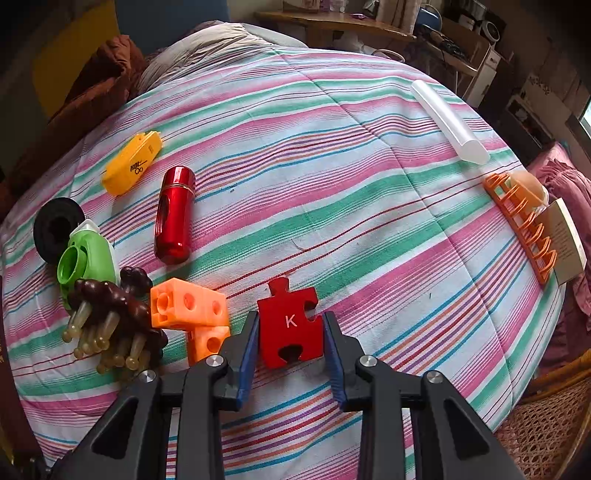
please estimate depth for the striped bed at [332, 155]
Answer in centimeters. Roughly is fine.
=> 17 centimeters
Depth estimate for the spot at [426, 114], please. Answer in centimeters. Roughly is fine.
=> 21 centimeters
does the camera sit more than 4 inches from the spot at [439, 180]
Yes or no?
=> Yes
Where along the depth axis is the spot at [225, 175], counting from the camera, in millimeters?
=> 163 millimeters
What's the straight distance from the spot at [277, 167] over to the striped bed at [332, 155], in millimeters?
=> 47 millimeters
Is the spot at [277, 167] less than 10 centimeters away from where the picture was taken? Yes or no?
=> No
